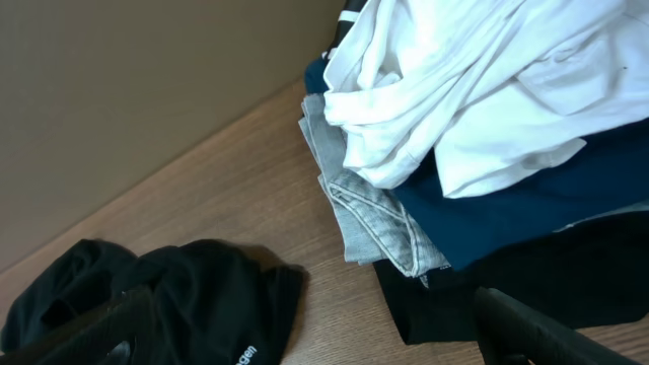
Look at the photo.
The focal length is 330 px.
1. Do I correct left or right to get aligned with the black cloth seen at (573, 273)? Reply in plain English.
Relative to my fingers, the black cloth seen at (573, 273) is on my right.
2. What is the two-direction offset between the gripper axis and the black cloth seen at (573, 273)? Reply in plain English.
To center the black cloth seen at (573, 273) on the tool axis, the gripper moves 16.4 centimetres right and 7.2 centimetres down.
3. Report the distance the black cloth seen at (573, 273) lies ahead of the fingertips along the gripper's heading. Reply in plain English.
Only counting the approach direction, the black cloth seen at (573, 273) is forward of the fingertip plane by 9.8 centimetres.
